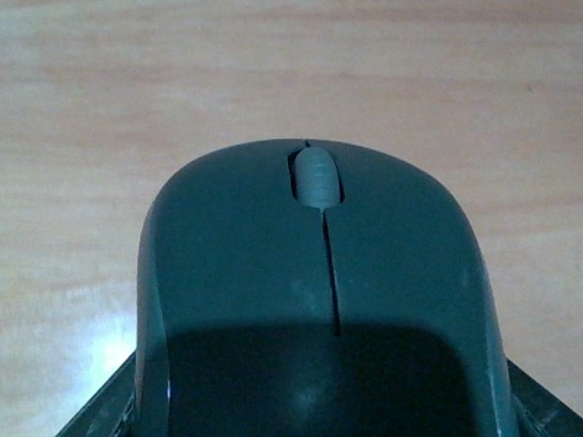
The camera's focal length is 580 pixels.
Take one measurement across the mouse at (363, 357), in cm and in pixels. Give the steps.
True size ≈ 5.2 cm
Edges: (136, 357), (504, 357)
Size in pixels = 504 − 136 = 368 px
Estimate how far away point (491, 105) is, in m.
0.162
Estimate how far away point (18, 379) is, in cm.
10.8
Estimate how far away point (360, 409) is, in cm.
7.1
